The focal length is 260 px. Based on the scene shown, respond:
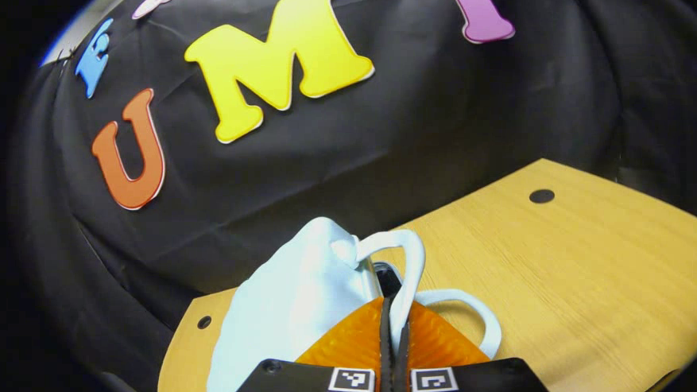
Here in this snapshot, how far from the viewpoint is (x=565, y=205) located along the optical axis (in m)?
0.332

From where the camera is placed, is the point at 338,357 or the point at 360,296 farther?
the point at 360,296

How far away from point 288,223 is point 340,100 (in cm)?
30.2

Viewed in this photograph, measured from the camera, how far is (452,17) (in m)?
0.371

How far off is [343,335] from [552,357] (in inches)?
9.47

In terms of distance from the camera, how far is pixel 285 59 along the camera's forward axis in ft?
1.363

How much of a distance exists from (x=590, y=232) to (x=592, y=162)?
39.8 centimetres

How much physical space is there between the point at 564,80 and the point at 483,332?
64.6 centimetres

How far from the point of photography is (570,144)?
1.490 ft

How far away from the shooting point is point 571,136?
0.444 m

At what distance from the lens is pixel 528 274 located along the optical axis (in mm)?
266

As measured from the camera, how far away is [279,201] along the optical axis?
51.5cm

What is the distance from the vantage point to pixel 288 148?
0.477 m

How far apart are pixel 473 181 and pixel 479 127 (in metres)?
0.139

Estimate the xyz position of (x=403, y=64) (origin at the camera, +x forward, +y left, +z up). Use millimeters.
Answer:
(419, -93, 288)

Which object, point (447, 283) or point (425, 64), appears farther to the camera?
point (425, 64)

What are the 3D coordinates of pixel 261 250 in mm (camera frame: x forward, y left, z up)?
(558, 205, -142)

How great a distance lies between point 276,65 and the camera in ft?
1.374

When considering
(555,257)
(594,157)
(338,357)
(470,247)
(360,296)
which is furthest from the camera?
(594,157)

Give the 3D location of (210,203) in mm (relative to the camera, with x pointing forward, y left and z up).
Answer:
(516, 316, -18)

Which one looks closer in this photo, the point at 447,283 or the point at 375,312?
the point at 375,312

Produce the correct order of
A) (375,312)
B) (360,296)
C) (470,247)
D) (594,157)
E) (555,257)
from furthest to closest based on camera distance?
(594,157) > (470,247) > (555,257) > (360,296) > (375,312)

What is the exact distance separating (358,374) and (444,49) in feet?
1.820
